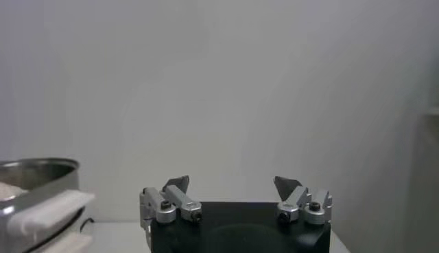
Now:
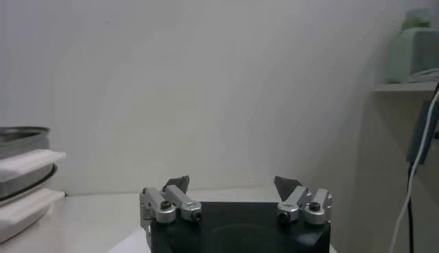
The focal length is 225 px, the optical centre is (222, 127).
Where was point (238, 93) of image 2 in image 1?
[270, 118]
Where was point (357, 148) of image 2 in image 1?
[406, 179]
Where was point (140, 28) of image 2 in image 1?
[170, 53]
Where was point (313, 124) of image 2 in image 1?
[353, 152]
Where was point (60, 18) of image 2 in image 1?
[93, 46]
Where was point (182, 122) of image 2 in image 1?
[210, 148]
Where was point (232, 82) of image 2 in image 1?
[264, 107]
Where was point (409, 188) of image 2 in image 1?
out of view
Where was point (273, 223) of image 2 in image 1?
on the gripper
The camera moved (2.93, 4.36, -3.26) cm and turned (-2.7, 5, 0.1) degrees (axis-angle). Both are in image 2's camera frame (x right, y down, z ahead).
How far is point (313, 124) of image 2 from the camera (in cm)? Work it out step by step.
Same point in image 1: (353, 152)
Lens distortion: small
Corrected for the turn = (353, 152) rotated by (2.7, -5, -0.1) degrees = (327, 140)
Parallax in y = 140 − 124 = 16 px
Pixels from centre = 140 − 127 = 13 px
Depth = (focal length × move down − pixels from centre × move ahead) / parallax = (225 × 4.36 − 13 × (-3.26)) / 16 = (981 − (-42.38)) / 16 = 1023.38 / 16 = 64.0 cm
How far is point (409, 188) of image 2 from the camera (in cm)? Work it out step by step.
Same point in image 1: out of view, so can't triangulate
Depth ≈ 41.0 cm
